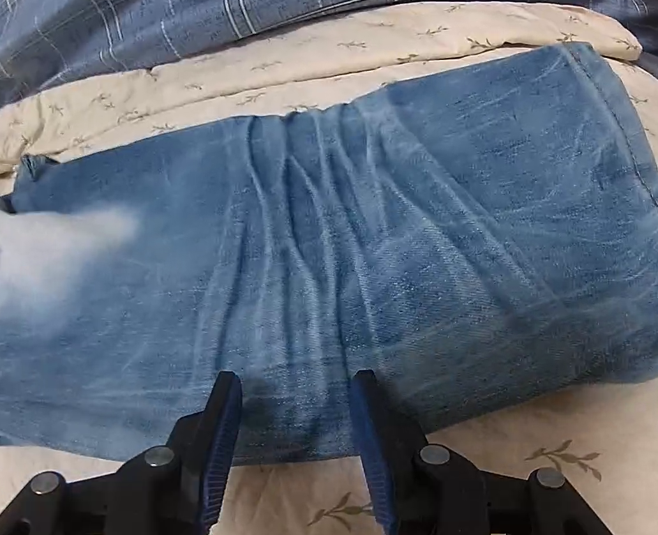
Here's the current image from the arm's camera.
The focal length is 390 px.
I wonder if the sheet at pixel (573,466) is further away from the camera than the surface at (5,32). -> No.
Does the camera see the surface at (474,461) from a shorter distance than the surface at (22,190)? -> Yes.
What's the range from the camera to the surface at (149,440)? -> 124 millimeters.
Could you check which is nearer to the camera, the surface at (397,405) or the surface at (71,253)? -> The surface at (397,405).
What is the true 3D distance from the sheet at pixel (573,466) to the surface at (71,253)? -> 260 millimeters.
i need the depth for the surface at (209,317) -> 149 millimeters.
